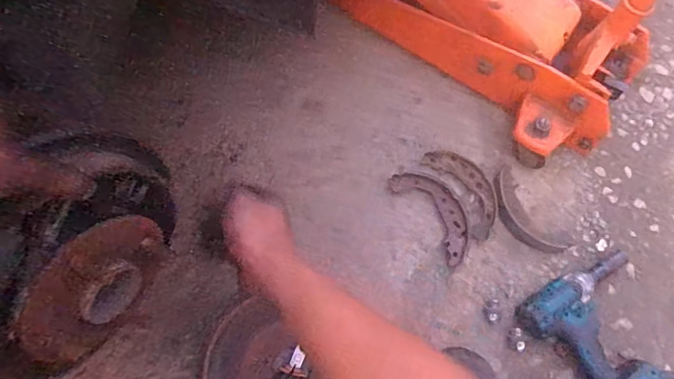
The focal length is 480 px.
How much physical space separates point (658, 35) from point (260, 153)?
82.4cm

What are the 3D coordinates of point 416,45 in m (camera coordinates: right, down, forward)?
(0.143, -0.251, 0.843)

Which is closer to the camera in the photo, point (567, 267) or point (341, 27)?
point (567, 267)

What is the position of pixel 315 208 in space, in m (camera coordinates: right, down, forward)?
(-0.031, 0.033, 0.800)

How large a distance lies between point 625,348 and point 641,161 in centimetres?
34.7

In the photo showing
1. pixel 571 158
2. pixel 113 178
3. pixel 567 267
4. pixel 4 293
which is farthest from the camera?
pixel 571 158

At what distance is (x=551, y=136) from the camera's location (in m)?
0.722

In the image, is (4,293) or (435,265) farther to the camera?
(435,265)

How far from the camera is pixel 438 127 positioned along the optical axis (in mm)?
841

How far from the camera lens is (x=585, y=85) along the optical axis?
2.219 feet

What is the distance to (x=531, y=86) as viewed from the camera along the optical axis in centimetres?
73.5

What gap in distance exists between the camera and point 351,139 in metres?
0.843

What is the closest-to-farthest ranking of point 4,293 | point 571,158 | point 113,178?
point 4,293 < point 113,178 < point 571,158

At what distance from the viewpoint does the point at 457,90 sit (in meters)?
0.839

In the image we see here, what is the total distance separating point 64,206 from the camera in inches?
15.36

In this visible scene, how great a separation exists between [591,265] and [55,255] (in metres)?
0.705

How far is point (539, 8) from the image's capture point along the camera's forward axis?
0.712 metres

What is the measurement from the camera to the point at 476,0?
2.299 feet

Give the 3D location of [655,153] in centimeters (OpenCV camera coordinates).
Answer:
(59.0, -6.8, 81.3)

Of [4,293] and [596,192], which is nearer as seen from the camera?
[4,293]

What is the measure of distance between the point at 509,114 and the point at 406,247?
11.73 inches

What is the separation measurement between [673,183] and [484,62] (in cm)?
41.6

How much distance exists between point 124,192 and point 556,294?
561 mm
